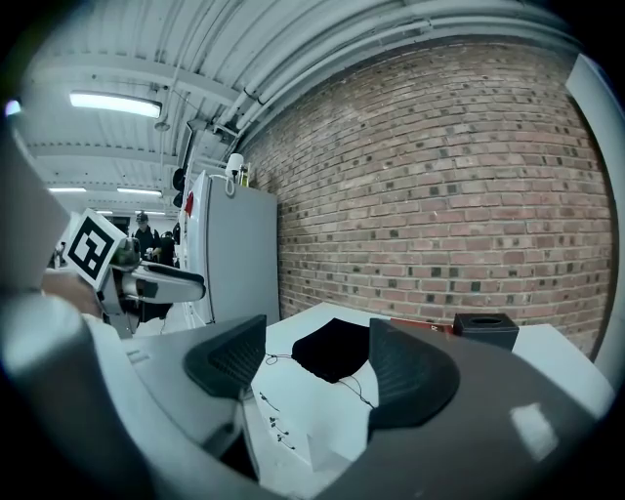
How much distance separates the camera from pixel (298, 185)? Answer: 102.1 cm
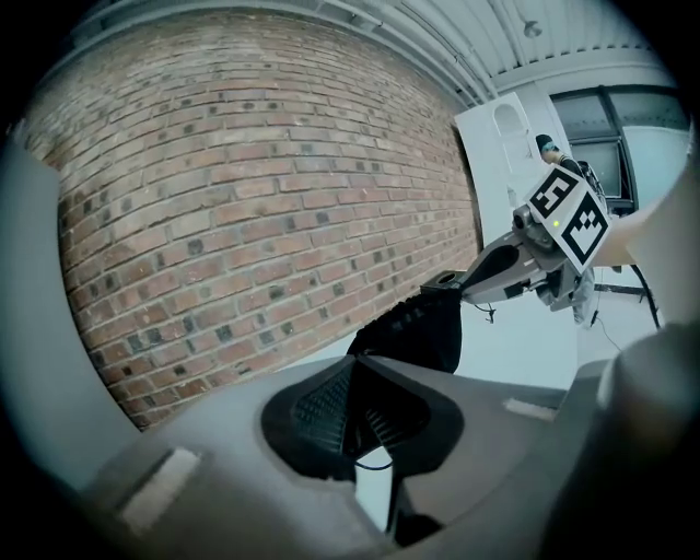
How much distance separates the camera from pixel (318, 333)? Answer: 51.2 cm
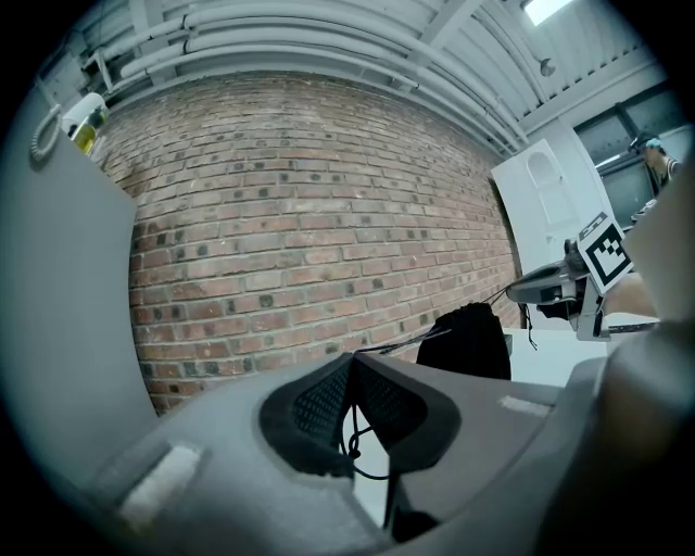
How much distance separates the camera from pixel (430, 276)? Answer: 64.8 cm
